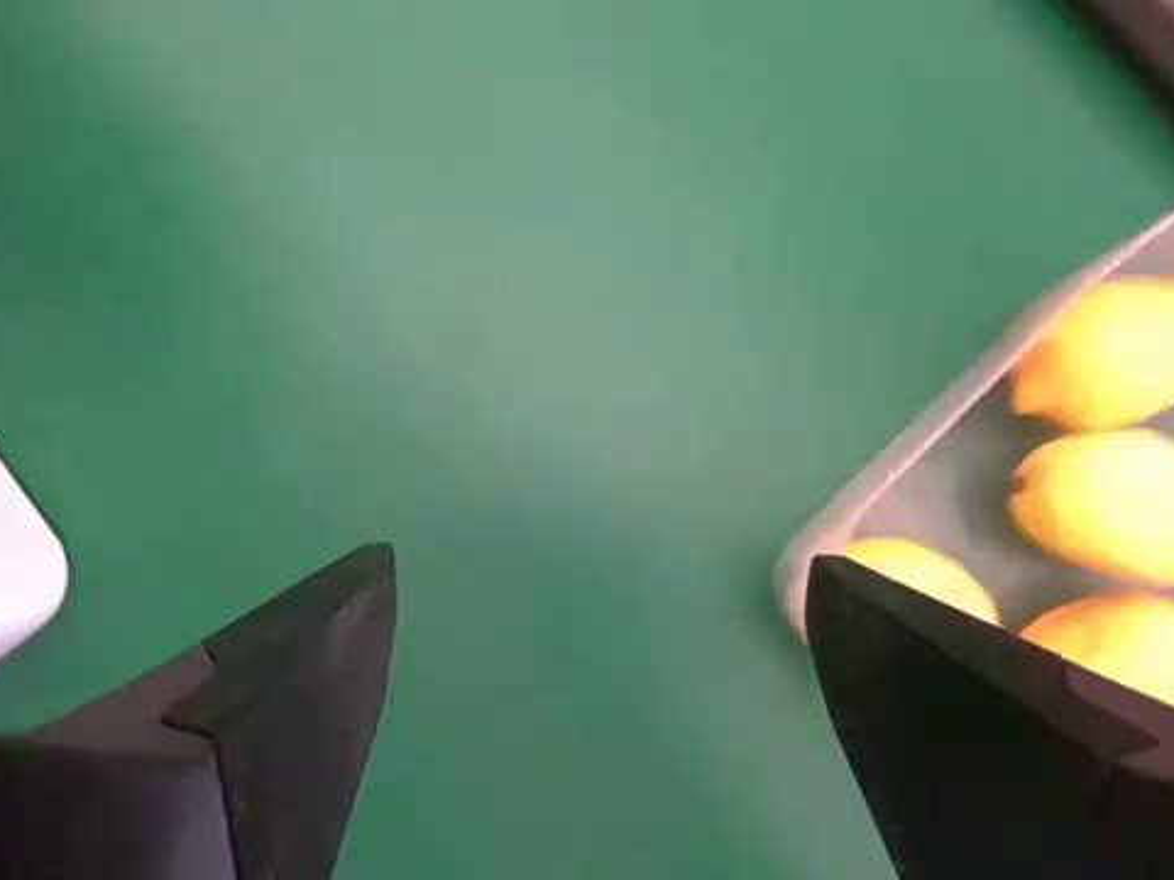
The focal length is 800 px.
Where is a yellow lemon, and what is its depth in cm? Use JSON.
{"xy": [1133, 350], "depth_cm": 25.1}
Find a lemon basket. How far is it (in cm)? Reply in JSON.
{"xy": [1084, 502], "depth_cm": 25.6}
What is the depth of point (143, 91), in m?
0.320
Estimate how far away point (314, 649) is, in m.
0.074
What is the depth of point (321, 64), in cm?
31.8
